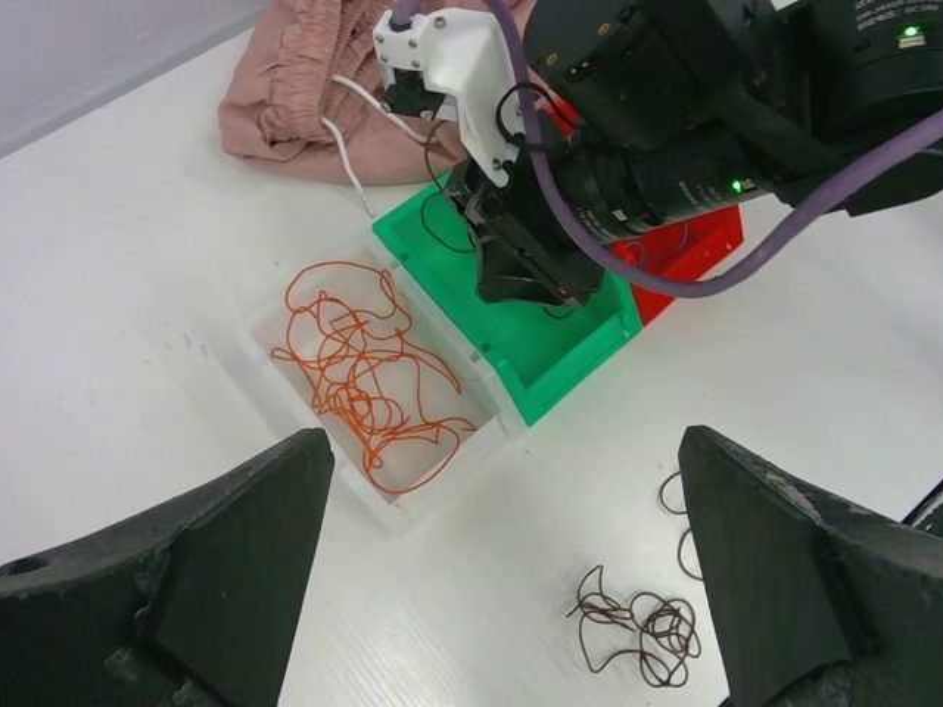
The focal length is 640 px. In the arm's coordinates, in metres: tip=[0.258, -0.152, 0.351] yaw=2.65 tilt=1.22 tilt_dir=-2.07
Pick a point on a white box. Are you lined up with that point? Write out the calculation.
White box: pixel (413, 457)
Spot straight below the gripper: (495, 531)
Error right in the image ≈ -0.063 m
Error up in the image ≈ 0.054 m
Image right, in the arm's axes = (cos(yaw), sin(yaw)) = (cos(2.65), sin(2.65)) = (-0.882, 0.472)
Image up, in the arm's axes = (-sin(yaw), cos(yaw)) = (-0.472, -0.882)
Move = error right * image right + error up * image up = -0.063 * (-0.882, 0.472) + 0.054 * (-0.472, -0.882) = (0.030, -0.077) m
Target = tip + move = (0.258, -0.152) + (0.030, -0.077) = (0.288, -0.229) m
Length of the move = sqrt(0.030^2 + (-0.077)^2) = 0.083 m
Lined up (within 0.02 m)? 0.083 >= 0.02, so no
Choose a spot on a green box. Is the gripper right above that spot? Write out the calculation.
Green box: pixel (542, 352)
Spot straight below the gripper: (495, 531)
Error right in the image ≈ 0.038 m
Error up in the image ≈ 0.139 m
Image right, in the arm's axes = (cos(yaw), sin(yaw)) = (cos(2.65), sin(2.65)) = (-0.882, 0.472)
Image up, in the arm's axes = (-sin(yaw), cos(yaw)) = (-0.472, -0.882)
Move = error right * image right + error up * image up = 0.038 * (-0.882, 0.472) + 0.139 * (-0.472, -0.882) = (-0.099, -0.105) m
Target = tip + move = (0.258, -0.152) + (-0.099, -0.105) = (0.159, -0.257) m
Length of the move = sqrt((-0.099)^2 + (-0.105)^2) = 0.144 m
Lined up (within 0.02 m)? 0.144 >= 0.02, so no
